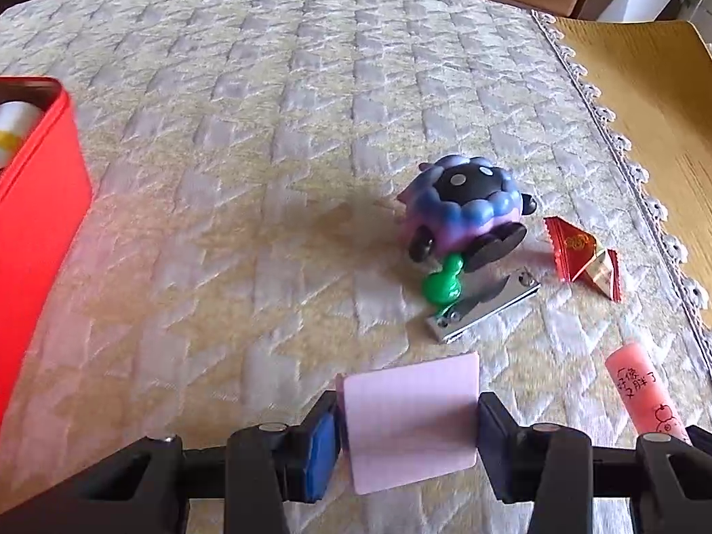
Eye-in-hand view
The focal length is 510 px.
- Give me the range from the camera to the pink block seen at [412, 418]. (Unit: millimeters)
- approx. 134 millimeters
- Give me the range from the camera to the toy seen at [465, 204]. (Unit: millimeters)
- approx. 200 millimeters
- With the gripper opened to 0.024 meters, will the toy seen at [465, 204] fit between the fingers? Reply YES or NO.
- NO
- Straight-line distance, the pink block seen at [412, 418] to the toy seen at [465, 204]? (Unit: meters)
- approx. 0.097 meters
